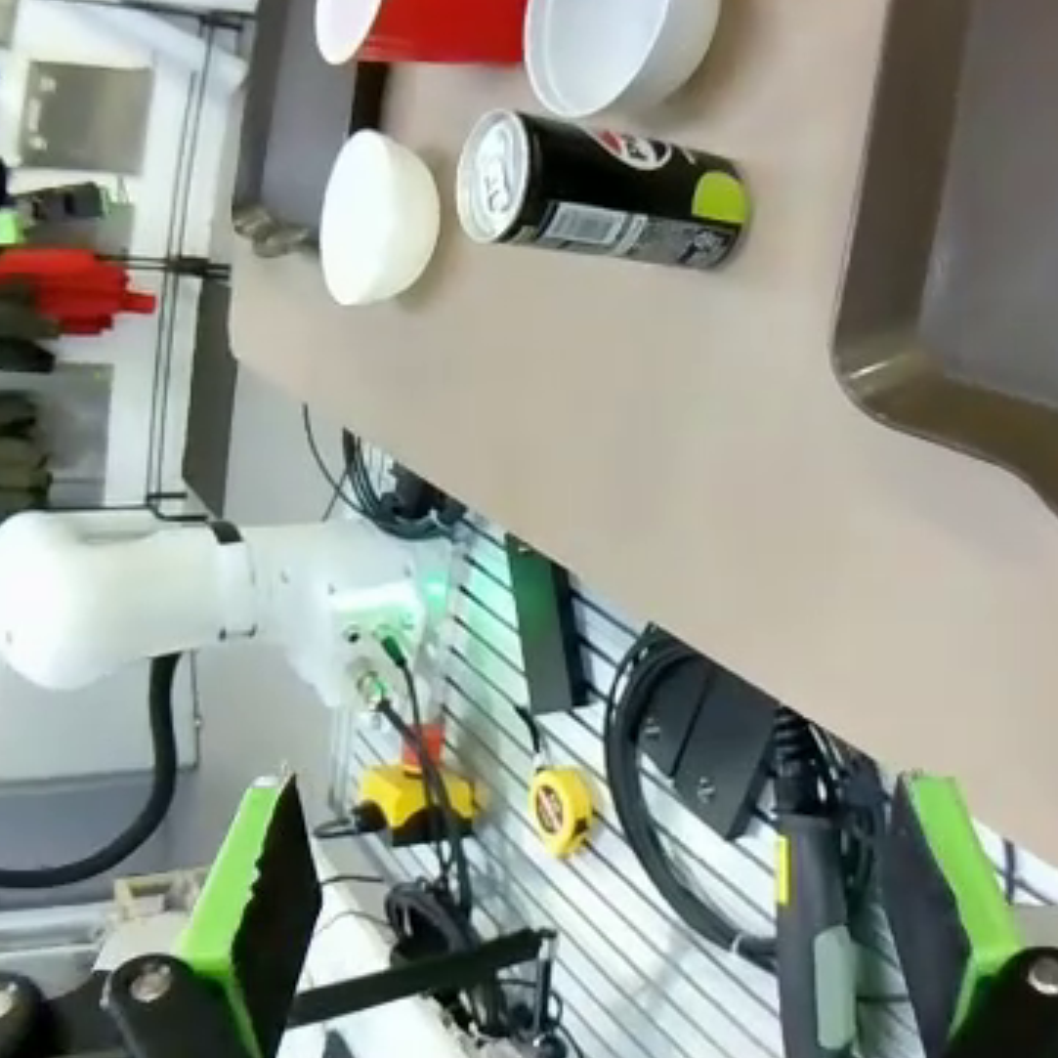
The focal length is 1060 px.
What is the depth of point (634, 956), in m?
0.732
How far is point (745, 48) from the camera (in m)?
0.434
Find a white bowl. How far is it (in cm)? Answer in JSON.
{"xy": [622, 1], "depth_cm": 49.5}
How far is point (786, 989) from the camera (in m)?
0.551
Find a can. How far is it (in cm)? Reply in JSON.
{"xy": [546, 183], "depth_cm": 37.7}
